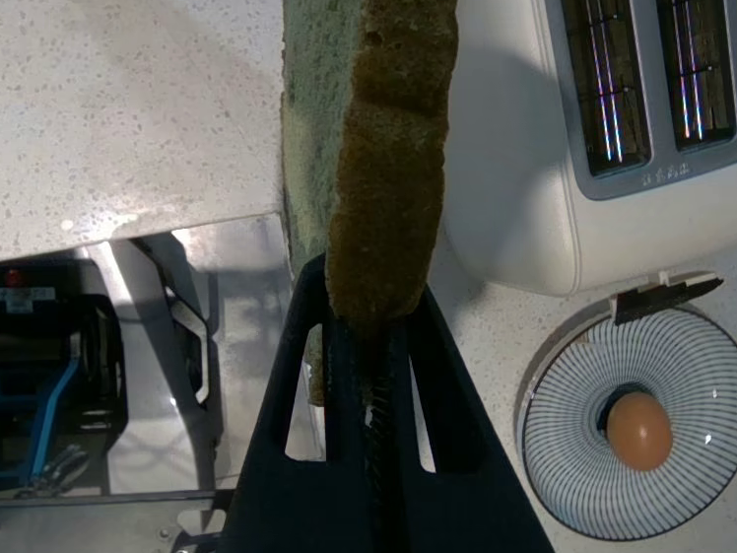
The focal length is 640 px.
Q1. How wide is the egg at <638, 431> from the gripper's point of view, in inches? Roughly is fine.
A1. 2 in

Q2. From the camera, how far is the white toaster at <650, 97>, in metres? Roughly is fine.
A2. 0.27 m

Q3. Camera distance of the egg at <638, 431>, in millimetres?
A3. 466 mm

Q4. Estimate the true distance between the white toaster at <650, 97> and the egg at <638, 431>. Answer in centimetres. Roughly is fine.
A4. 28 cm

